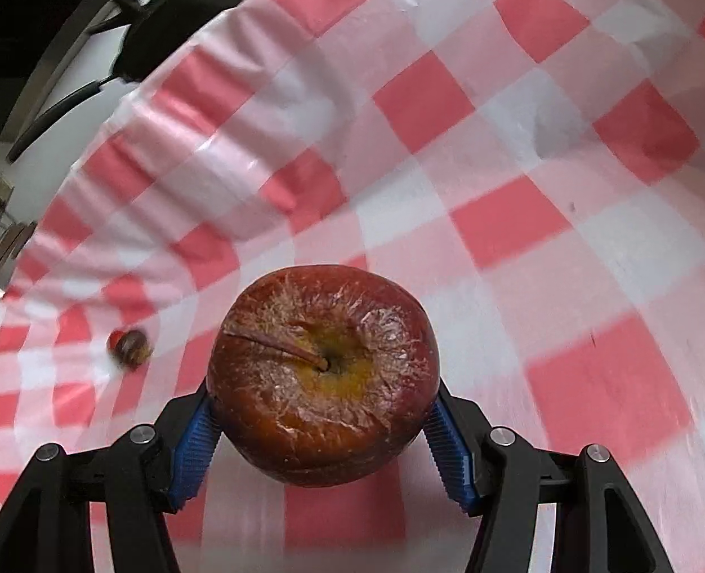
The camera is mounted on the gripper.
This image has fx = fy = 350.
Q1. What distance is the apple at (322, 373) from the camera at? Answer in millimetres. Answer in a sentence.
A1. Along the camera's viewing axis, the apple at (322, 373) is 86 mm out.

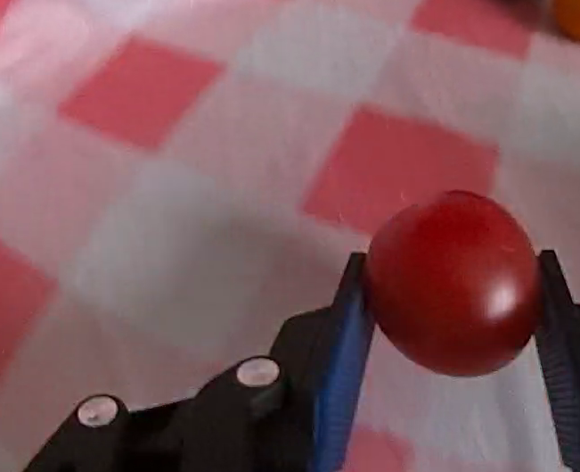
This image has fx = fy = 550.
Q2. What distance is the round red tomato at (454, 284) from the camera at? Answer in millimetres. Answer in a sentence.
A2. Along the camera's viewing axis, the round red tomato at (454, 284) is 102 mm out.

